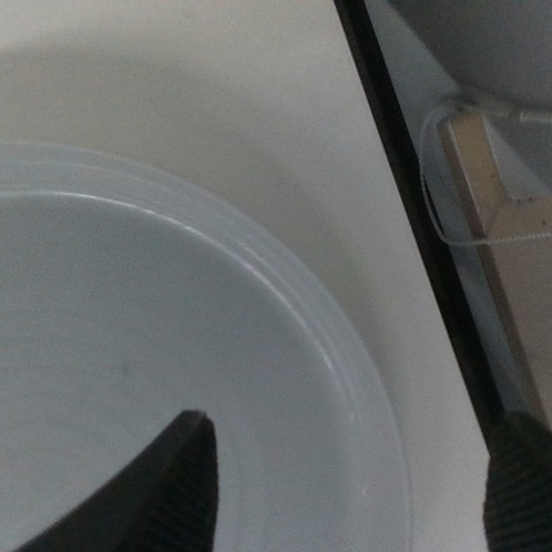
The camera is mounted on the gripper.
Q: If the jaws kept going straight ahead, would they pass within 3.8 centimeters of the grey bowl seen at (59, 368)?
(A) No
(B) Yes
A: (A) No
Q: the depth at the grey bowl seen at (59, 368)?
(A) 10.7 centimeters
(B) 6.4 centimeters
(C) 3.8 centimeters
(D) 17.9 centimeters
A: (D) 17.9 centimeters
